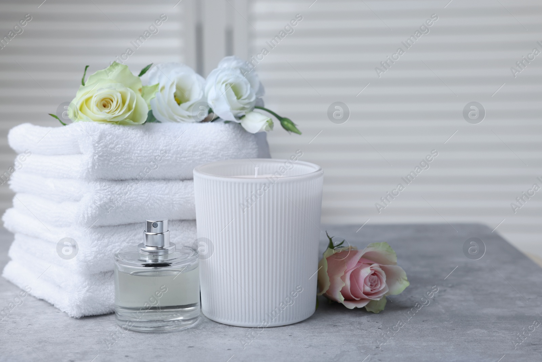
[request] Find the depth of the spot at (113,223).
[reply] ~0.481 meters
[request] What distance is there between the glass perfume bottle at pixel (156,283) and the silver spray nozzle at pixel (157,238)?
[reply] ~0.027 meters
[request] Along the viewing direction, how far away is the silver spray nozzle?
[reply] ~0.462 meters
